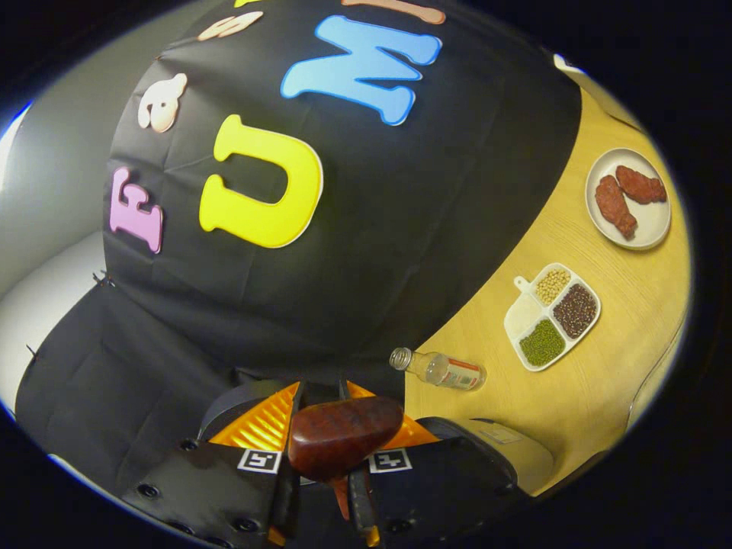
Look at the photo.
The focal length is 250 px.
<question>What's the distance from my viewpoint to the spot at (367, 422)? (in mm)</question>
<answer>Its depth is about 62 mm.</answer>
<question>Is the spot at (287, 186) less than 1100 mm away from where the picture was taken? Return a boolean.</question>
<answer>True</answer>
<question>Depth-wise, which is further back, the spot at (361, 329) or the spot at (499, 191)?</question>
<answer>The spot at (361, 329) is the farther one.</answer>
<question>In this picture, how far from the camera is the spot at (169, 165)? (in mm)</question>
<answer>Approximately 437 mm.</answer>
